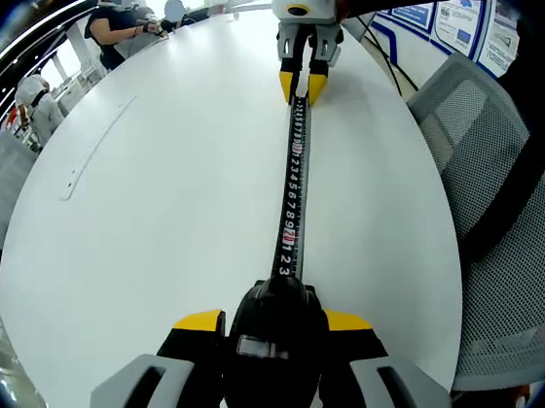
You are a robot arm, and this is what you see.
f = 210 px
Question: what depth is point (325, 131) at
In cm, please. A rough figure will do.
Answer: 25 cm

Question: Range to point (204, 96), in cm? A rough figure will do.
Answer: 32 cm

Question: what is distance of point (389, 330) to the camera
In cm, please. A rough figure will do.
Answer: 14 cm

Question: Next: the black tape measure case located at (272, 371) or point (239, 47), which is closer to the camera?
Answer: the black tape measure case located at (272, 371)

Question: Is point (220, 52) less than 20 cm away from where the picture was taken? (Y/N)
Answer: N

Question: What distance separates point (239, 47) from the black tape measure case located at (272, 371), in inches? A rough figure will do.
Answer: 27 in

